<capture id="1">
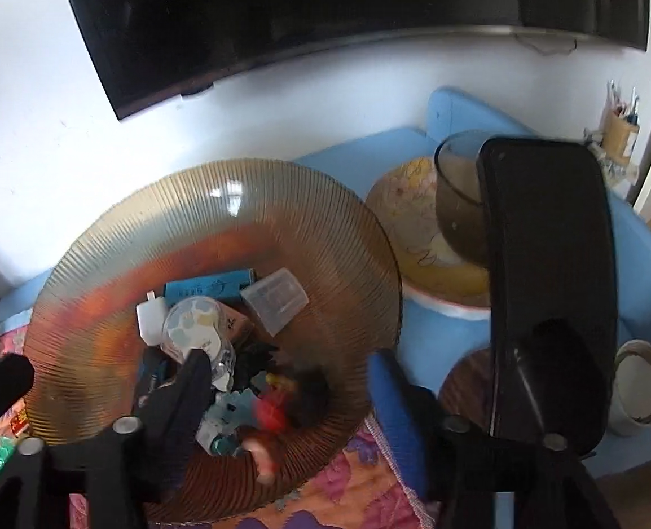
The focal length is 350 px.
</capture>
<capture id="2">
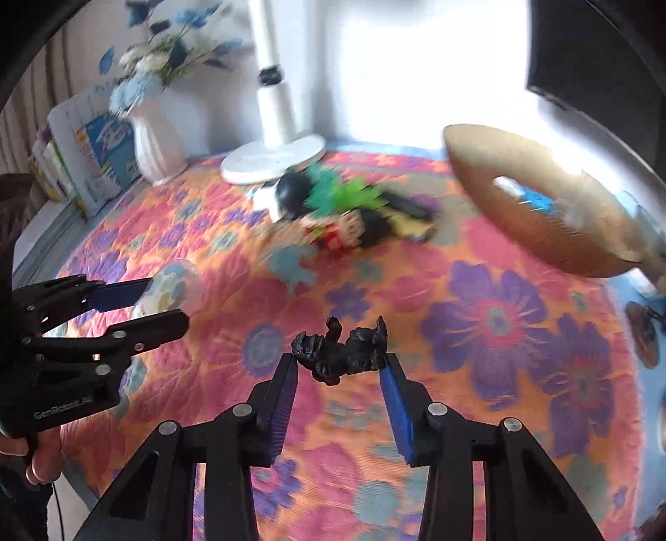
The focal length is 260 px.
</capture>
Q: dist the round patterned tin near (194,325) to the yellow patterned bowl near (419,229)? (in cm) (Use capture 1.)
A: 20.3 cm
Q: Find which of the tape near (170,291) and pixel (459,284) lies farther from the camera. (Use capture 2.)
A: pixel (459,284)
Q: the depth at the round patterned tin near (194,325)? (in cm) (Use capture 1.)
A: 22.0 cm
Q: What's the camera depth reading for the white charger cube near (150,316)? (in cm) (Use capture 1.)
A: 24.0 cm
